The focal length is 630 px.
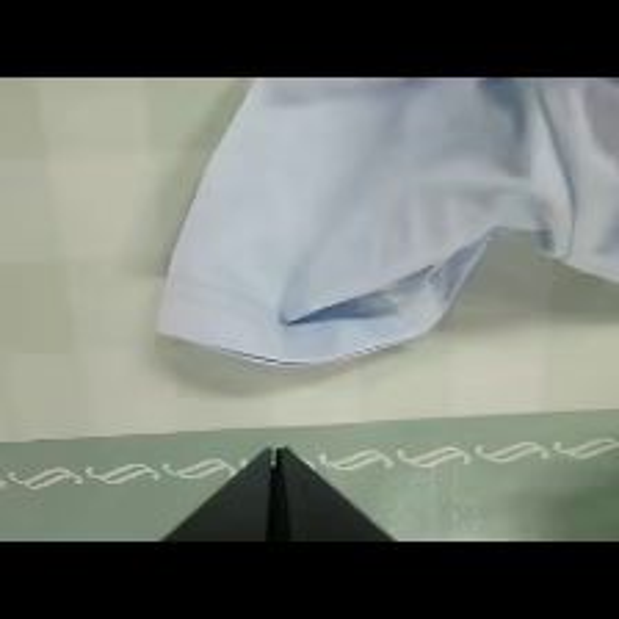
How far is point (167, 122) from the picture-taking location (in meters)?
0.261

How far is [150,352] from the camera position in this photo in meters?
0.295

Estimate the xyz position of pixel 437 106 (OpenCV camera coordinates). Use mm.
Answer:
(70, -99, 264)

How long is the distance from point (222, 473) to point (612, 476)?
19.5cm

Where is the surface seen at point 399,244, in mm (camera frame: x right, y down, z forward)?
(57, -44, 278)

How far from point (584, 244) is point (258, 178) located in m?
0.147

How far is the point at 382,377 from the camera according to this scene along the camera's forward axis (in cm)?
30.2

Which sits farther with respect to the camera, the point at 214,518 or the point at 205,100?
the point at 205,100

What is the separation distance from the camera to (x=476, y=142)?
269 mm

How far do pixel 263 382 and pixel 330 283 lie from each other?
0.189 feet

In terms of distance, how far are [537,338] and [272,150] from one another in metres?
0.150

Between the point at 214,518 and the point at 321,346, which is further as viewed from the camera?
the point at 321,346

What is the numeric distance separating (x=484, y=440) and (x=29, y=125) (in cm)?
25.2

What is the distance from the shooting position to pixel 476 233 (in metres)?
0.277

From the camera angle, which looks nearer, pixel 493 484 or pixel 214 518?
pixel 214 518

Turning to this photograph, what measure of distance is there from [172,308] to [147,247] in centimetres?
2.9

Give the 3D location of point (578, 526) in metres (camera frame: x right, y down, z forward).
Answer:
(0.159, 0.094, 0.326)

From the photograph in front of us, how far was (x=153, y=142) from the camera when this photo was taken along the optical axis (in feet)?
0.865

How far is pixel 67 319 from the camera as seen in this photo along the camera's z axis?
0.944ft

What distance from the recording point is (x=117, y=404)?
30.2 cm

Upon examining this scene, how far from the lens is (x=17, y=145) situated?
0.860ft
